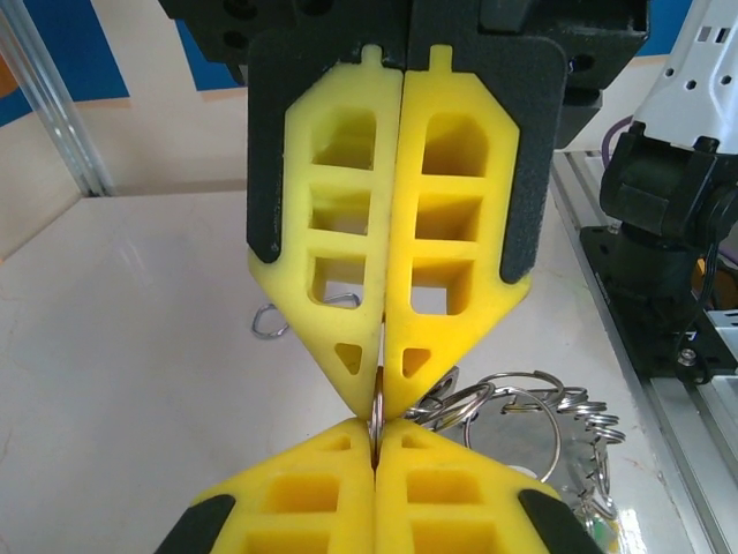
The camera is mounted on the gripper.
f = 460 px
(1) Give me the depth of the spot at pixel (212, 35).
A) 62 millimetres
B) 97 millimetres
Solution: B
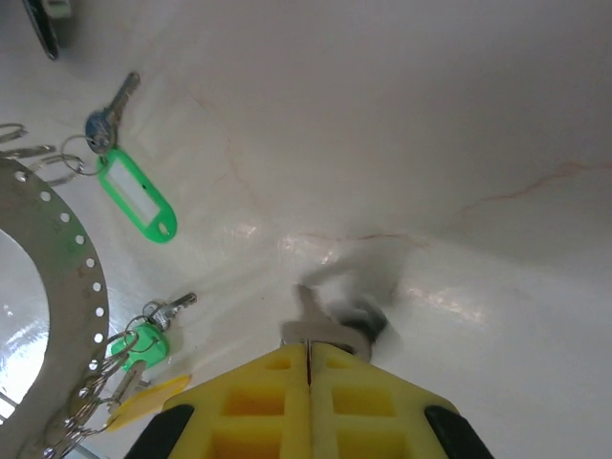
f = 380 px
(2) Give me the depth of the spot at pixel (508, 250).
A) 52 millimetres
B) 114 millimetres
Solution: B
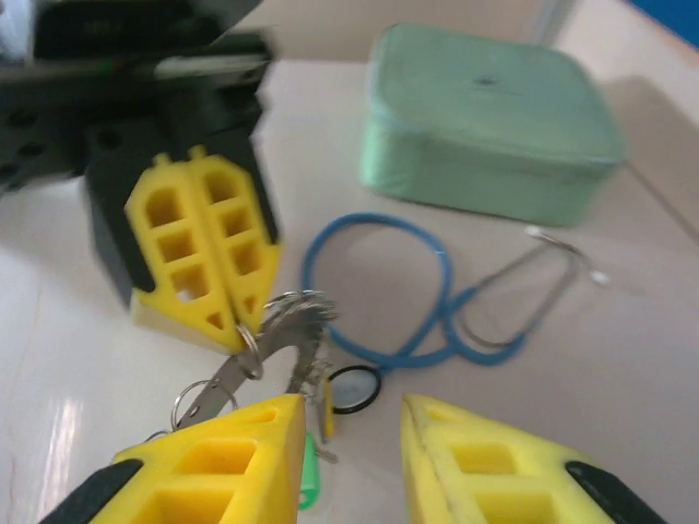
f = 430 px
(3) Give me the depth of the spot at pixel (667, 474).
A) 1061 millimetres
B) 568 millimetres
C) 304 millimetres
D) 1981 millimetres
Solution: C
